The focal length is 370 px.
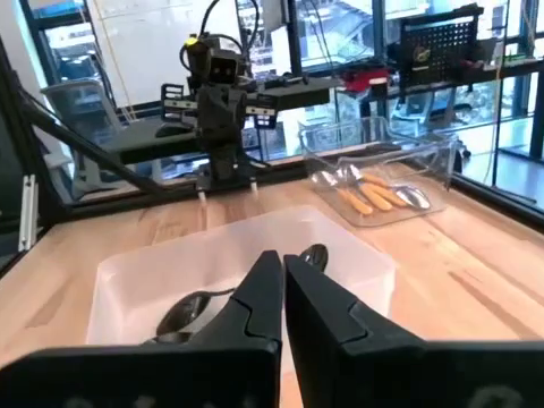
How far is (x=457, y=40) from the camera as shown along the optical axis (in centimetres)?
220.6

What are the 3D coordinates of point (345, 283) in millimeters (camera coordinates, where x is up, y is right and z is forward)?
(-87, 79, 405)

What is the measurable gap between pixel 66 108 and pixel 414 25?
2.119m

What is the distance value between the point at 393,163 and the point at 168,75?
3.095 metres

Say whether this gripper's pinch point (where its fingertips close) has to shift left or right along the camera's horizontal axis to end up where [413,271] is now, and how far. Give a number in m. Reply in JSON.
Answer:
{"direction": "right", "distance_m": 0.151}

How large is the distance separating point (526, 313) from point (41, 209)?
784 mm

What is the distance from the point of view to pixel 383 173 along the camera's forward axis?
1.763 ft

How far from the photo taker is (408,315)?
1.150ft

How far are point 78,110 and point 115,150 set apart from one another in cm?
130.2

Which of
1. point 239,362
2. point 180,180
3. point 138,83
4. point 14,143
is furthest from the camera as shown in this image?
point 138,83

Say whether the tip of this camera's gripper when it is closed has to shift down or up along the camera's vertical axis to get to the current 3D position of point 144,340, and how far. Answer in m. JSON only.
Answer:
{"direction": "down", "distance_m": 0.119}

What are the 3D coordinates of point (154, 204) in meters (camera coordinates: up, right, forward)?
(-0.001, -0.241, 0.742)

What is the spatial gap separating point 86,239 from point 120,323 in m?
0.302

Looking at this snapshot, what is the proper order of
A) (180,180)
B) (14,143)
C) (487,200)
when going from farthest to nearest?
1. (180,180)
2. (14,143)
3. (487,200)

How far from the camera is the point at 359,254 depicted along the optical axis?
367 millimetres

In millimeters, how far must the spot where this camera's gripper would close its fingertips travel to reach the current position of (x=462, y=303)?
313

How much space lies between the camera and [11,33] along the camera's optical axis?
9.612 feet

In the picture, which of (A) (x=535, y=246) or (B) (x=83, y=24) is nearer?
(A) (x=535, y=246)

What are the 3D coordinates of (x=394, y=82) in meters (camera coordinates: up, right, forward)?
(0.796, 0.799, 2.427)

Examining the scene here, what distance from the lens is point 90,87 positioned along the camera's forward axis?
6.643 ft

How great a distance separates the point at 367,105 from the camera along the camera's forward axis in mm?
2599

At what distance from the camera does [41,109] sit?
697 mm

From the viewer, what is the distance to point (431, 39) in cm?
217.7

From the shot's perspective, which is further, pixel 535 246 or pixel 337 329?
pixel 535 246

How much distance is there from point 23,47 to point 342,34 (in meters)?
2.875

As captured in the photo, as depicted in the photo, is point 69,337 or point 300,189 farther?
point 300,189

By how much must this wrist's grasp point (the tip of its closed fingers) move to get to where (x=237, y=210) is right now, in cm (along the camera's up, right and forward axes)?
(0.7, -6.8, 54.8)
